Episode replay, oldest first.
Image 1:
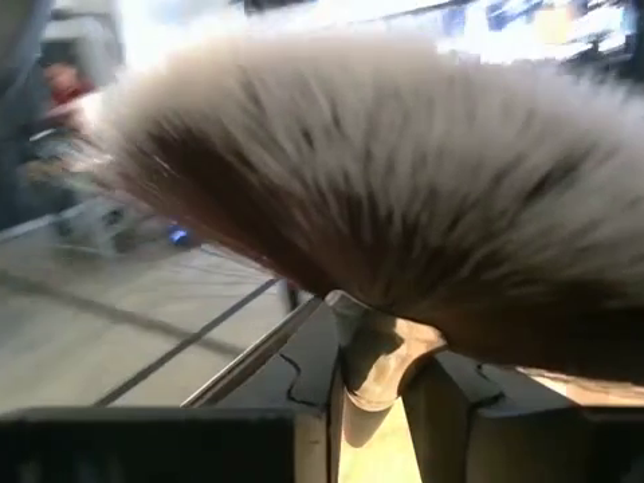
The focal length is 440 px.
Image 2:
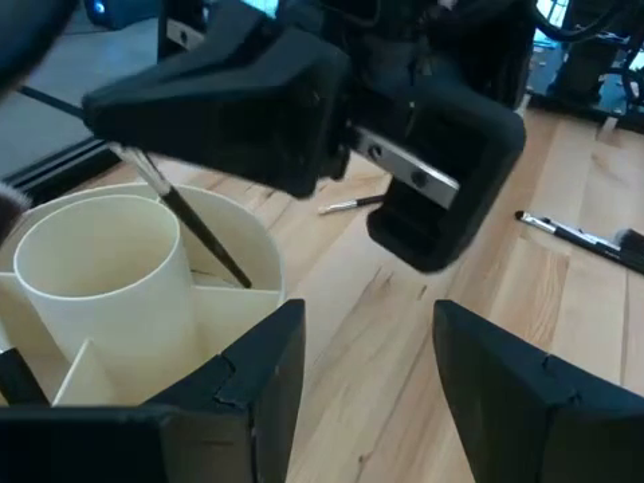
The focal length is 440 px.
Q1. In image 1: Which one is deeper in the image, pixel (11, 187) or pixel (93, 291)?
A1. Pixel (11, 187) sits farther back.

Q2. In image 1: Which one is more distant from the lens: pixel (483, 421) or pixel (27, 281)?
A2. Pixel (27, 281) is deeper.

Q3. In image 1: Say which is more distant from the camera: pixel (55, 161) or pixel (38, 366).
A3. pixel (55, 161)

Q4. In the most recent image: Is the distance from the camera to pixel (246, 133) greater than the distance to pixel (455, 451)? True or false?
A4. false

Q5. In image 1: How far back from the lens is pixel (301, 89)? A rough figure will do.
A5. About 6 centimetres from the camera.

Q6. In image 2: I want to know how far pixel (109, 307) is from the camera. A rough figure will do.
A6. Maybe 15 centimetres.

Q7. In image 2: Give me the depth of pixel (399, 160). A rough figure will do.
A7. Roughly 15 centimetres from the viewpoint.

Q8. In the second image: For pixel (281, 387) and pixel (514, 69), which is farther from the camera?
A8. That's pixel (514, 69).

